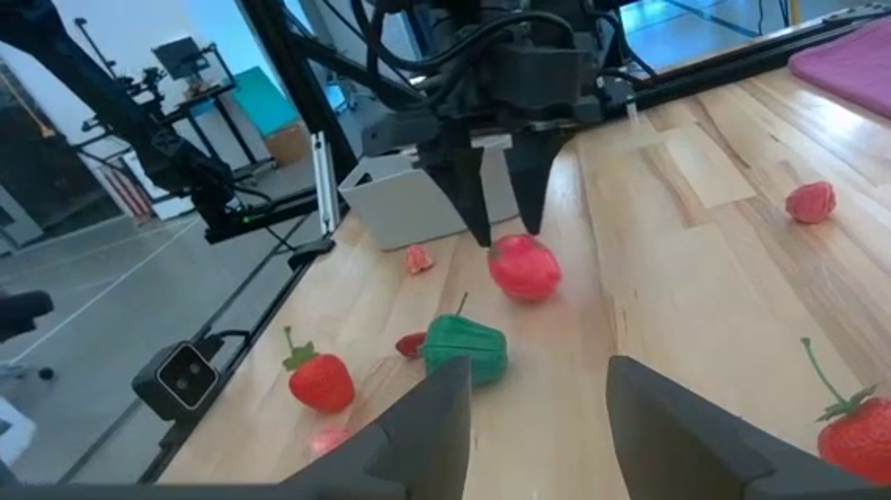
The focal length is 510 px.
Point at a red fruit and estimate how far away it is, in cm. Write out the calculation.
Position in the image: (524, 268)
Opposite edges: (497, 241), (550, 294)
Size in the image = √((550 - 497)² + (294 - 241)²) = 75 px
Actual size ≈ 5.7 cm
Distance = focal length × actual size / size in the image = 510 × 5.7 / 75 = 38.8 cm
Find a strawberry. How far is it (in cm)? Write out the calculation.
Position in the image: (322, 389)
Opposite edges: (287, 359), (352, 400)
Size in the image = √((352 - 287)² + (400 - 359)²) = 77 px
Actual size ≈ 5.8 cm
Distance = focal length × actual size / size in the image = 510 × 5.8 / 77 = 38.4 cm
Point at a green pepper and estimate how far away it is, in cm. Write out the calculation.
Position in the image: (458, 337)
Opposite edges: (426, 341), (507, 359)
Size in the image = √((507 - 426)² + (359 - 341)²) = 83 px
Actual size ≈ 5.2 cm
Distance = focal length × actual size / size in the image = 510 × 5.2 / 83 = 32.0 cm
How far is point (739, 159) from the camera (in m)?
0.470
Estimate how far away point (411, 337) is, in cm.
38.0
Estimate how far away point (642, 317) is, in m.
0.334
